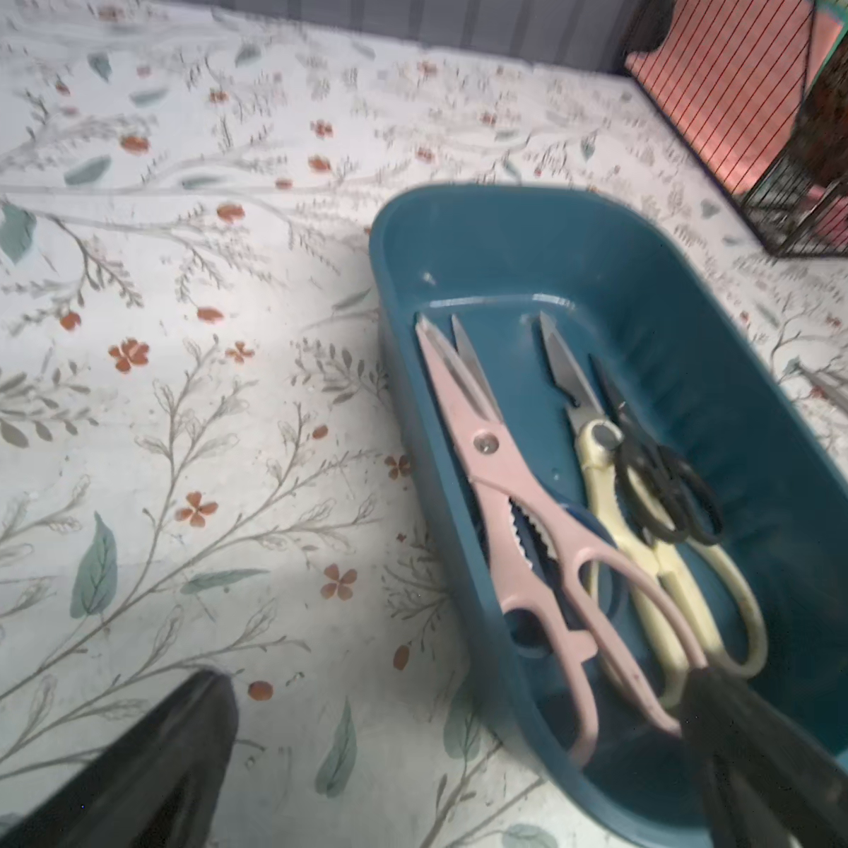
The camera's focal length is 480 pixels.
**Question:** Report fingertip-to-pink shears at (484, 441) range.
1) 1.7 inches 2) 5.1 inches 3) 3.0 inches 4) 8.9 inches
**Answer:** 2

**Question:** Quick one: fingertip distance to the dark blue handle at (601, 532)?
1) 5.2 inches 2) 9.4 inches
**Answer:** 1

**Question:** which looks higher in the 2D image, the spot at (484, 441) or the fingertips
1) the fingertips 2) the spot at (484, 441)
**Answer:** 2

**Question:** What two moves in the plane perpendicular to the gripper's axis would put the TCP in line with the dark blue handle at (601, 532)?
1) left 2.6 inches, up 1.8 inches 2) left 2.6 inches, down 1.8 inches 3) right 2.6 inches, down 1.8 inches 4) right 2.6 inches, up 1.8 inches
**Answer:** 3

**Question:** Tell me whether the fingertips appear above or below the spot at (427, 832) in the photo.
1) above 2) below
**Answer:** 1

